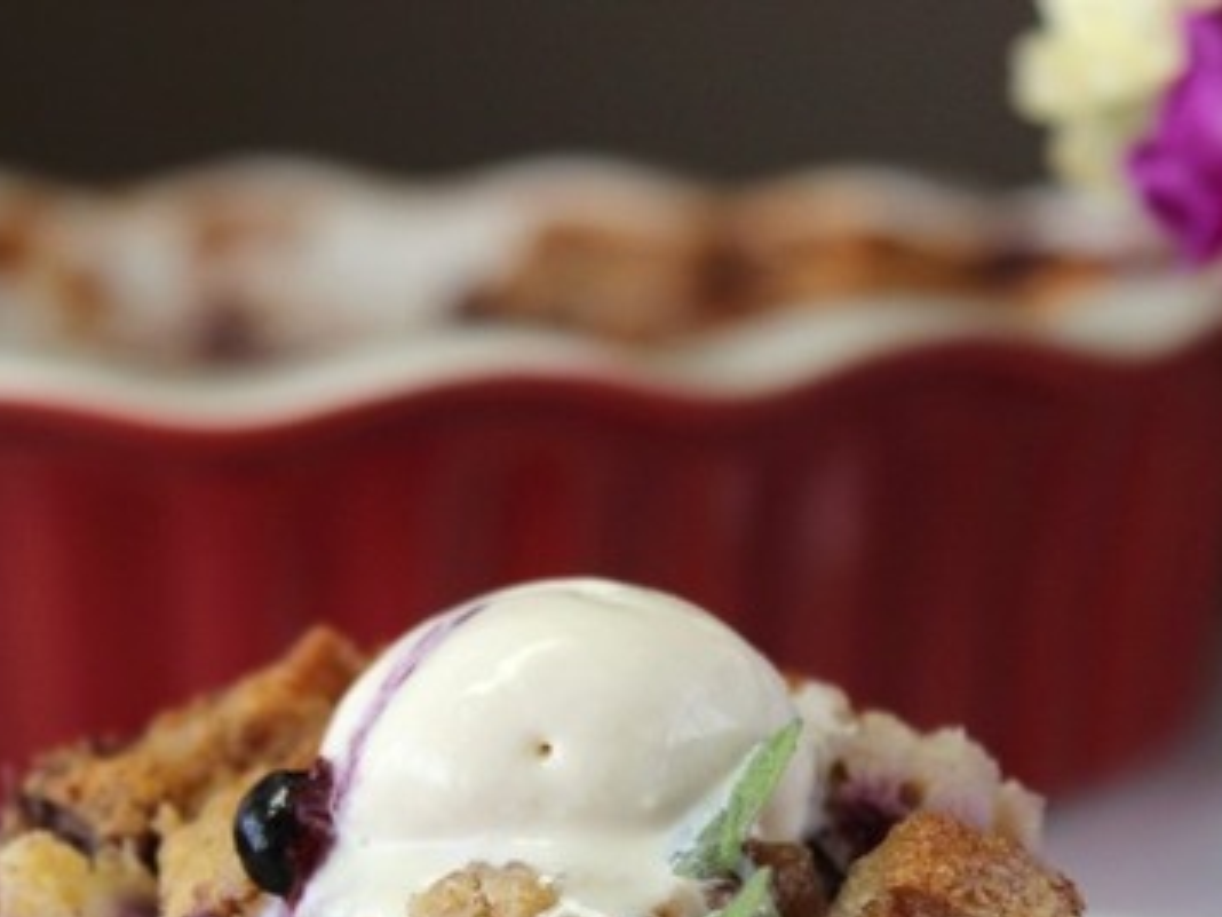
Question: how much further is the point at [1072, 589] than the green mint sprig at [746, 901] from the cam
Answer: 28 centimetres.

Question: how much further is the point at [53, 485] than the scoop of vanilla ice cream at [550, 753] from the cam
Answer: 18 centimetres.

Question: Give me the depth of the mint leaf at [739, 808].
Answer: 45 centimetres.

